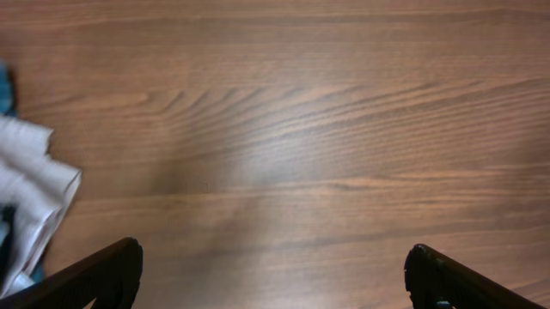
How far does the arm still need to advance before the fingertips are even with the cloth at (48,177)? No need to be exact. 7 in
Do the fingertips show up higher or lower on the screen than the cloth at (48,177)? lower
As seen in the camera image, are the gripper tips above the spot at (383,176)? no
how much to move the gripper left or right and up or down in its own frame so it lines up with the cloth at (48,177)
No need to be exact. left 9 in and down 3 in
